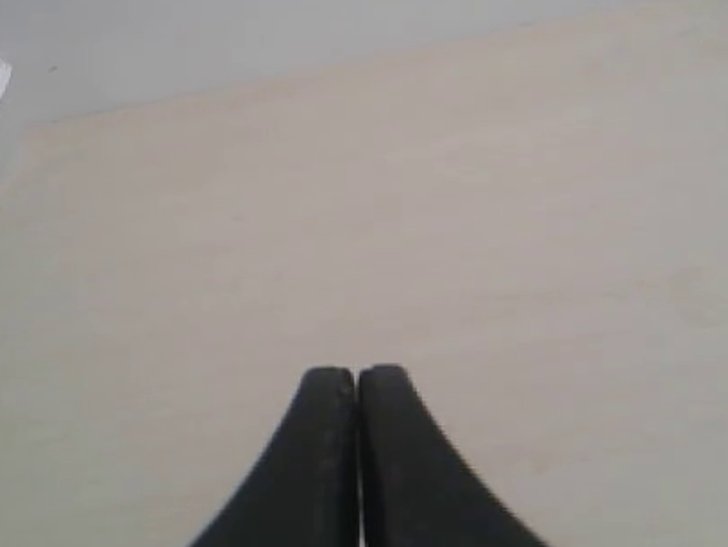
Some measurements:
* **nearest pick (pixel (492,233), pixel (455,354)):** pixel (455,354)
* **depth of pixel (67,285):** 19.5 inches
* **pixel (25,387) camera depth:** 16.8 inches
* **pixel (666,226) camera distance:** 18.2 inches
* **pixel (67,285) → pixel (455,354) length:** 9.0 inches
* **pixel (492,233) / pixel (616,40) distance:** 10.8 inches
